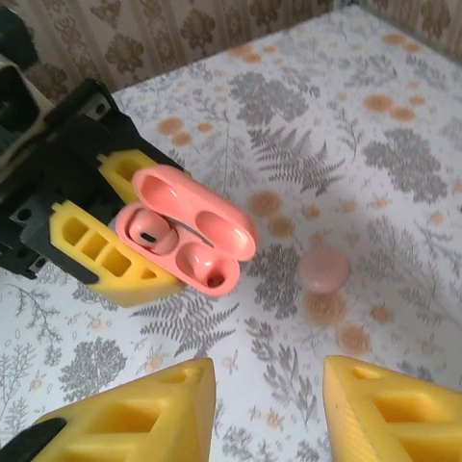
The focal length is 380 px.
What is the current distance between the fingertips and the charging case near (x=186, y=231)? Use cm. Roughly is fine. 9
